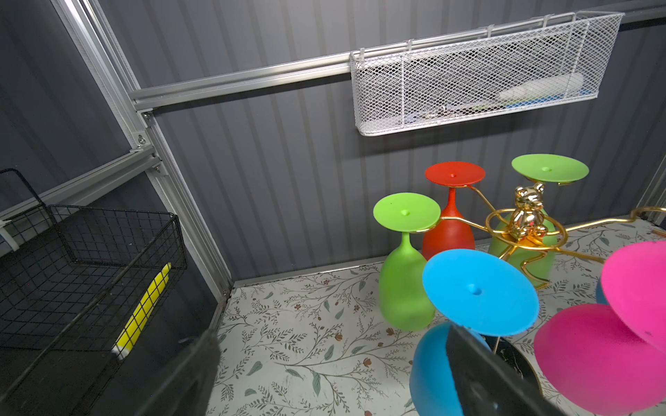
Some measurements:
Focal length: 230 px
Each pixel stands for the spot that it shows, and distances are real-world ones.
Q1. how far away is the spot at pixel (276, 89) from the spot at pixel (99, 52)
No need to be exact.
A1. 30 centimeters

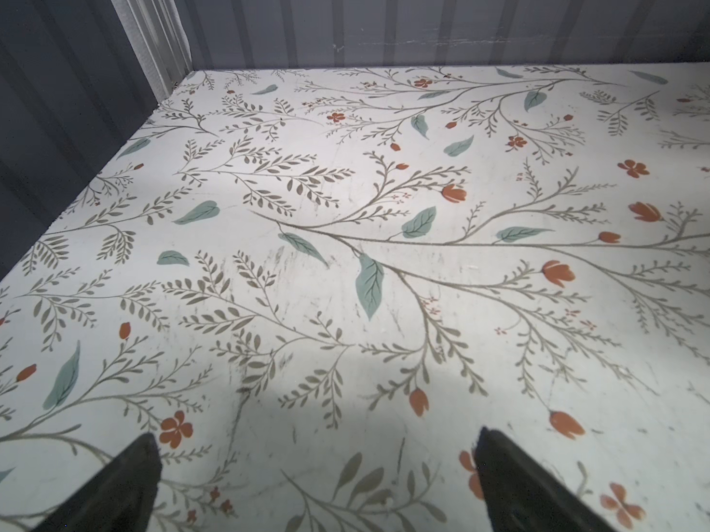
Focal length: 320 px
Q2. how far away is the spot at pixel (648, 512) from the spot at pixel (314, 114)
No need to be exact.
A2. 30 centimeters

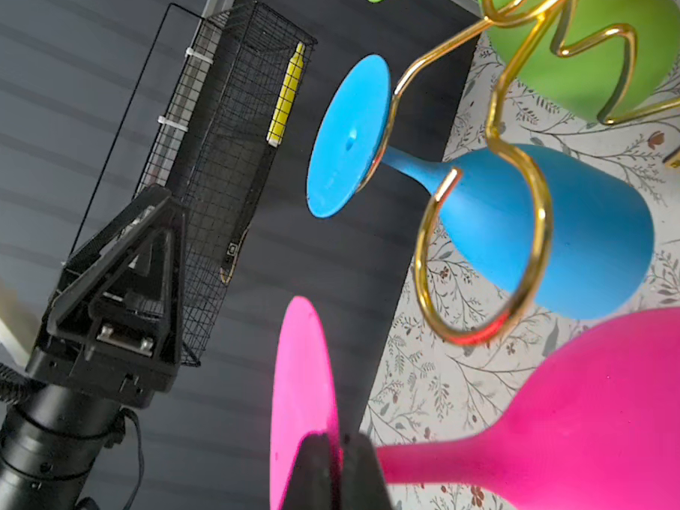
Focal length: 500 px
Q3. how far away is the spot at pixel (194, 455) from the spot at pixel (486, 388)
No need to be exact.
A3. 41 centimeters

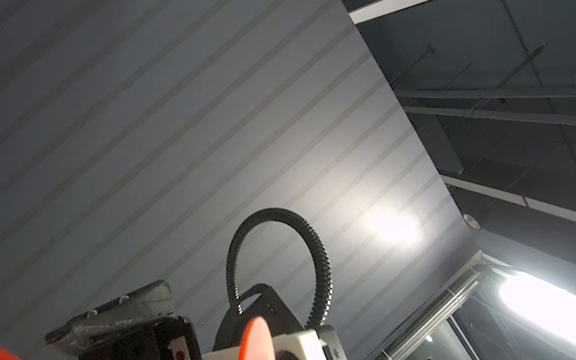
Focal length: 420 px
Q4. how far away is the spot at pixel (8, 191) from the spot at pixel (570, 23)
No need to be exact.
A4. 308 centimeters

